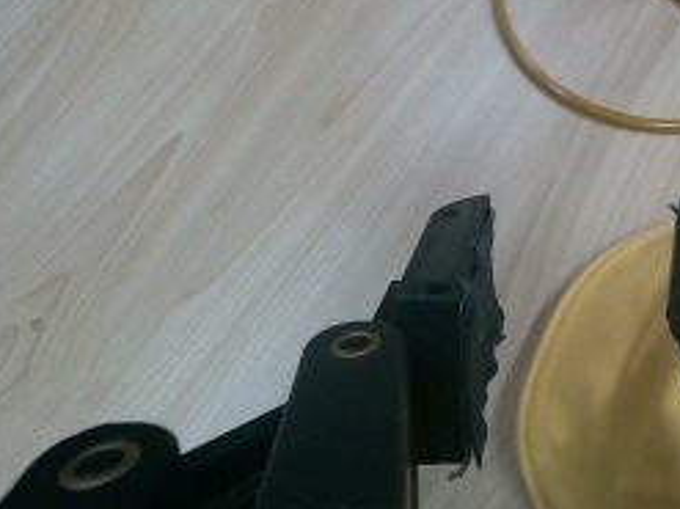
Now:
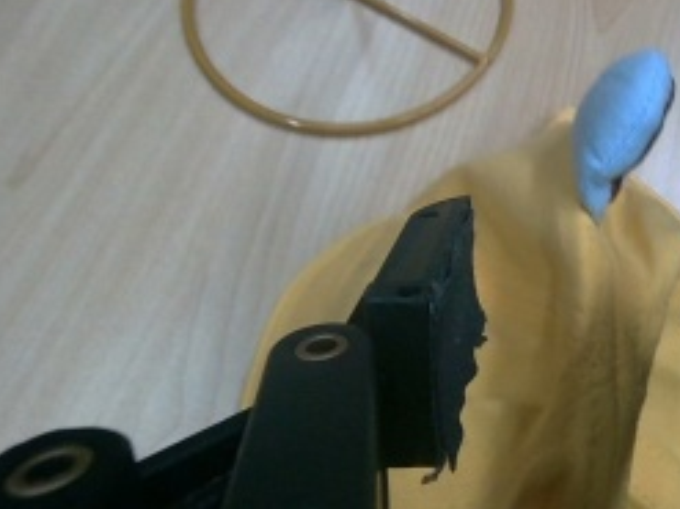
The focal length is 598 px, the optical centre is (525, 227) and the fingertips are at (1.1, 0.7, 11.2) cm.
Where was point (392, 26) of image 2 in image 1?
out of view
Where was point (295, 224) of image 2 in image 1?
[580, 212]
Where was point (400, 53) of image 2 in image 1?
out of view
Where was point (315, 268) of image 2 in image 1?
[604, 261]
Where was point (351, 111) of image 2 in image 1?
[647, 105]
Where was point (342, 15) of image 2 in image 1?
[647, 6]
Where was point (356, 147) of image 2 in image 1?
[649, 143]
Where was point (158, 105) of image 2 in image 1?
[460, 69]
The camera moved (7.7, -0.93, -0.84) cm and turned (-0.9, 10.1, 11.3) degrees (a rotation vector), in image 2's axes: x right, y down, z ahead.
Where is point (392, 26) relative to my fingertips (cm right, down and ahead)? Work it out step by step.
Match in image 1: out of view, so can't triangulate
Depth ≈ 29.7 cm
Right of the camera ≈ -6.7 cm
Down from the camera ≈ -10.1 cm
Offset = (right, down, depth) − fingertips = (-6.7, -10.1, 29.7) − (1.1, 0.7, 11.2) = (-7.8, -10.8, 18.5) cm
Between the fingers? no
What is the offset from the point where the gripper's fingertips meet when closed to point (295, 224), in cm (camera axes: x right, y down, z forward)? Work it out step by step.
Match in image 1: (580, 212)
Lens distortion: small
Without the rotation = (580, 212) rotated by (0.9, -10.1, -11.3) degrees = (470, 203)
Shift in x = 470 − 295 = 175 px
Pixels from centre = 470 − 525 = -55 px
Depth = (focal length × move right − pixels from centre × move ahead) / shift = (598 × 7.7 − (-55) × (-0.84)) / 175 = (4604.6 − 46.2) / 175 = 4558.4 / 175 = 26.0 cm
Right of the camera = (x − centre x) × depth / focal length = (295 − 525) × 26.0 / 598 = -10.0 cm
Down from the camera = (y − centre y) × depth / focal length = (224 − 227) × 26.0 / 598 = -0.1 cm
Offset = (right, down, depth) − fingertips = (-10.0, -0.1, 26.0) − (1.1, 0.7, 11.2) = (-11.1, -0.8, 14.8) cm
Between the fingers? no
